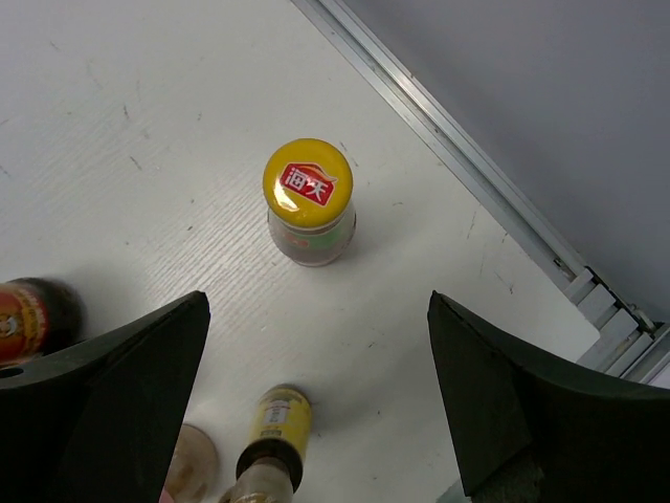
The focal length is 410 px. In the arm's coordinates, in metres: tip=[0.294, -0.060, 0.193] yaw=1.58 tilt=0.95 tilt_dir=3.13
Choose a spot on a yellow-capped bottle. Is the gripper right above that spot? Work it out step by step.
Yellow-capped bottle: pixel (308, 178)
Spot straight below the gripper: (320, 293)
Error right in the picture ~ -0.004 m
Error up in the picture ~ 0.044 m
Picture right, in the arm's axes = (cos(yaw), sin(yaw)) = (cos(1.58), sin(1.58)) = (-0.009, 1.000)
Picture up, in the arm's axes = (-sin(yaw), cos(yaw)) = (-1.000, -0.009)
Move = error right * picture right + error up * picture up = -0.004 * (-0.009, 1.000) + 0.044 * (-1.000, -0.009) = (-0.044, -0.004) m
New position = tip + move = (0.294, -0.060) + (-0.044, -0.004) = (0.250, -0.064) m
Length of the move = sqrt((-0.044)**2 + (-0.004)**2) = 0.044 m
Lined up (within 0.02 m)? 0.044 >= 0.02, so no
